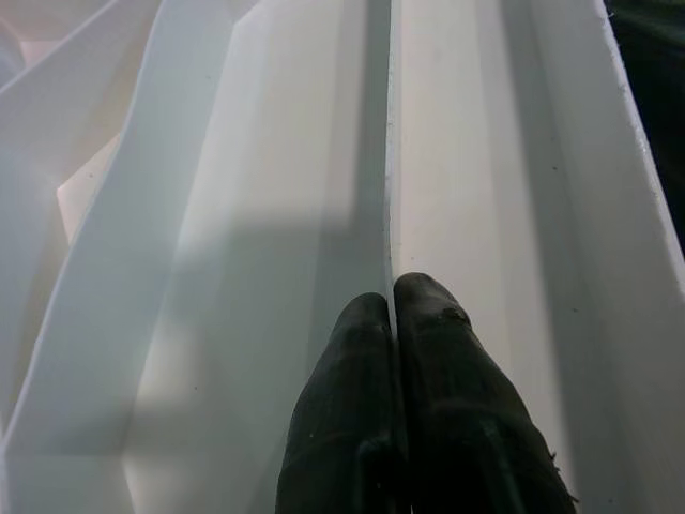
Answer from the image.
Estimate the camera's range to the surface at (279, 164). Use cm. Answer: 16.4 cm from the camera.
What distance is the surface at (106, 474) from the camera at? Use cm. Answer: It's about 11.8 cm away.
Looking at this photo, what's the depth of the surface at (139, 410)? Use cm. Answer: About 13.0 cm from the camera.
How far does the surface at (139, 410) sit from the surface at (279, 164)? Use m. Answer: I get 0.096 m.
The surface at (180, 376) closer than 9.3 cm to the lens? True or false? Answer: false
